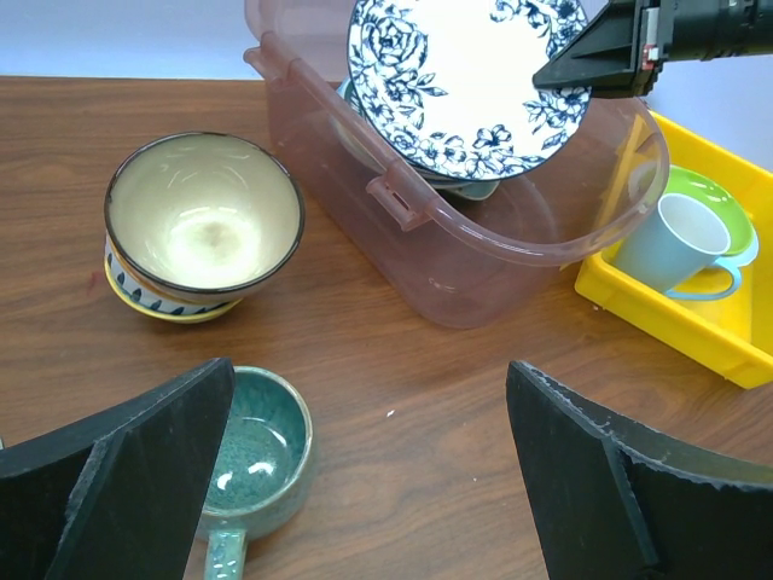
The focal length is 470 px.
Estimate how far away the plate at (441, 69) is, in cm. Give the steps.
Physical size ≈ 20.4 cm
Edge pixels: (355, 90), (590, 90)
Apparent size = 590 - 355 = 235 px
Depth = focal length · physical size / apparent size = 470 · 20.4 / 235 = 40.8 cm
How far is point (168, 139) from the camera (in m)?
0.331
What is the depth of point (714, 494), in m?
0.055
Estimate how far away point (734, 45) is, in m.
0.366
